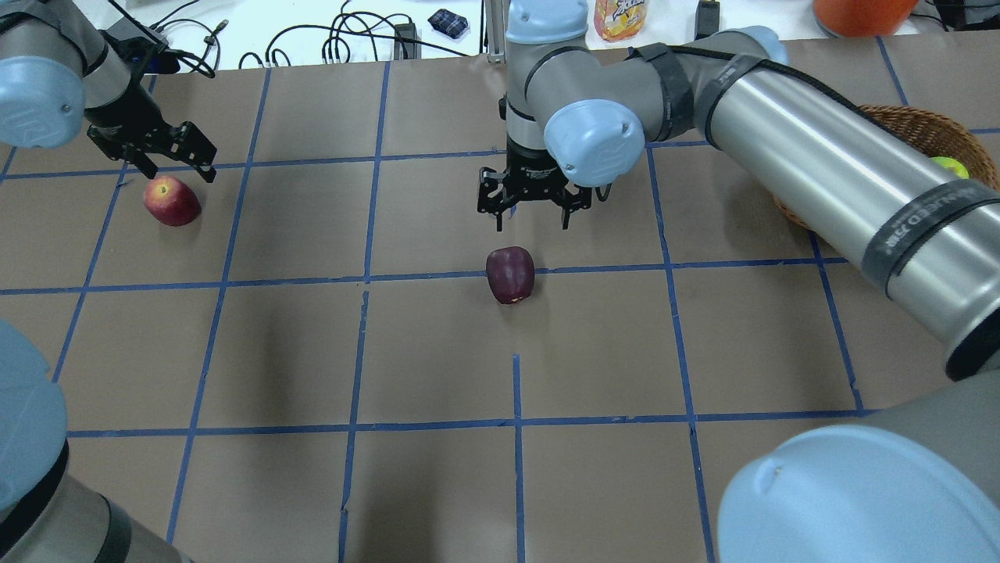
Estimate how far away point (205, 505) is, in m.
0.77
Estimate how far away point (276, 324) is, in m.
0.87
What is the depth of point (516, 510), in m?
0.74
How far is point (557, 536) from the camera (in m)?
0.72
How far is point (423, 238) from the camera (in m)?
0.92
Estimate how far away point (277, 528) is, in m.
0.74
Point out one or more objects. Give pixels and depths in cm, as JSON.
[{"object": "orange bucket with lid", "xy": [852, 19], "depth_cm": 110.1}]
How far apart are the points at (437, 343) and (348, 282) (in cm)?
18.9
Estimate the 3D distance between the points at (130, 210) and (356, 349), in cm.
51.9
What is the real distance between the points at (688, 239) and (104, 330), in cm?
96.0
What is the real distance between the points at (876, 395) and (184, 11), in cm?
161.0
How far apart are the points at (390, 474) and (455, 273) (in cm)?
32.2
